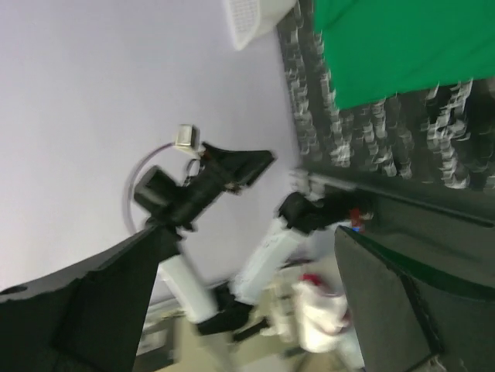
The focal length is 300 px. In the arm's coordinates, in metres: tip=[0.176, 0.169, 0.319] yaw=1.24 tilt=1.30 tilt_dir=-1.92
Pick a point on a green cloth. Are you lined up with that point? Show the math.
Green cloth: pixel (389, 46)
Spot straight below the gripper: right of the image
Error right in the image: about -0.288 m
Error up in the image: about -0.068 m
Image right, in the arm's axes = (cos(yaw), sin(yaw)) = (cos(1.24), sin(1.24)) = (0.325, 0.946)
Image up, in the arm's axes = (-sin(yaw), cos(yaw)) = (-0.946, 0.325)
Move = error right * image right + error up * image up = -0.288 * (0.325, 0.946) + (-0.068) * (-0.946, 0.325) = (-0.029, -0.295) m
Goal = tip + move = (0.176, 0.169) + (-0.029, -0.295) = (0.147, -0.126) m
Length of the move = sqrt((-0.029)^2 + (-0.295)^2) = 0.296 m
Lined up (within 0.02 m)? 0.296 >= 0.02, so no
